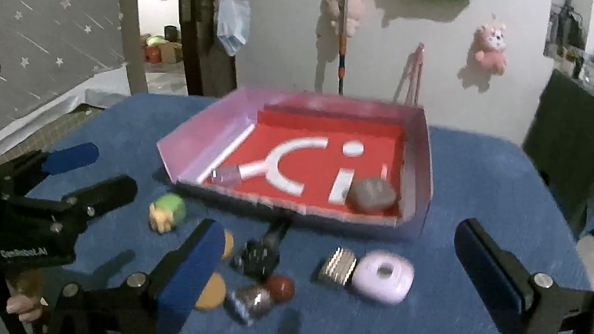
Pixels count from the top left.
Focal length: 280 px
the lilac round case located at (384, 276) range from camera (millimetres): 216
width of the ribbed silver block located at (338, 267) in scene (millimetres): 26
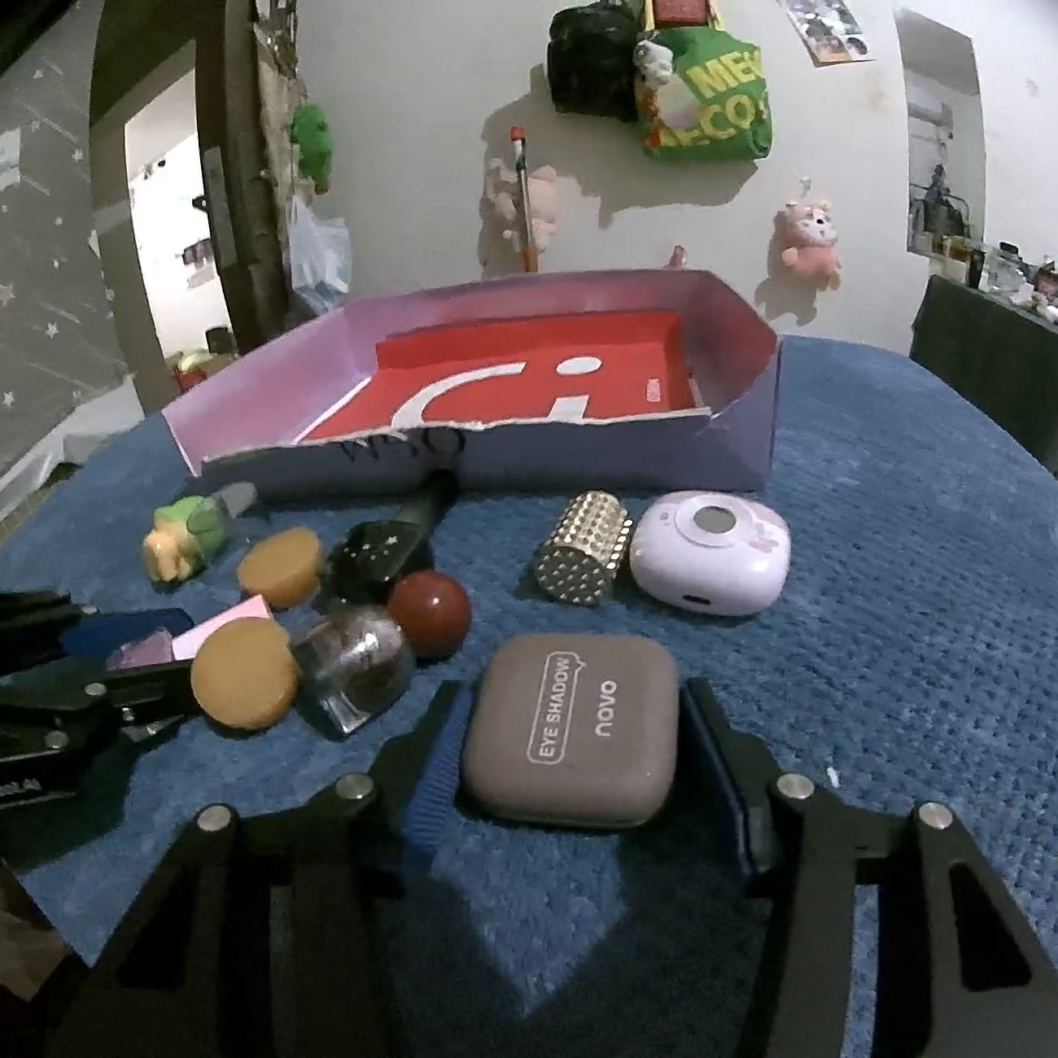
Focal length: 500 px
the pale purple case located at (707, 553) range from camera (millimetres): 144
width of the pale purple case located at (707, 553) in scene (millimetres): 50
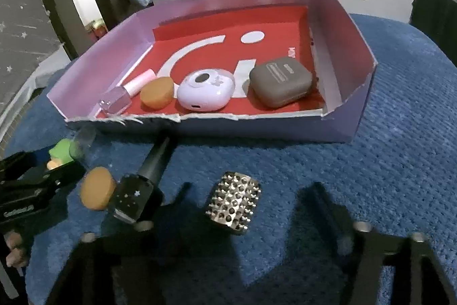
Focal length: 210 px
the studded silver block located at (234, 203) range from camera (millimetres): 103
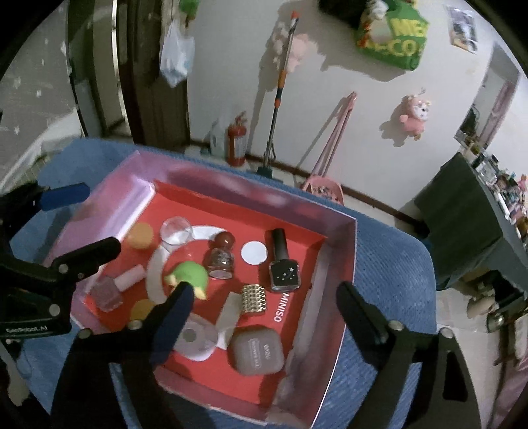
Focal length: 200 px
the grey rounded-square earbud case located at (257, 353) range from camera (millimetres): 168
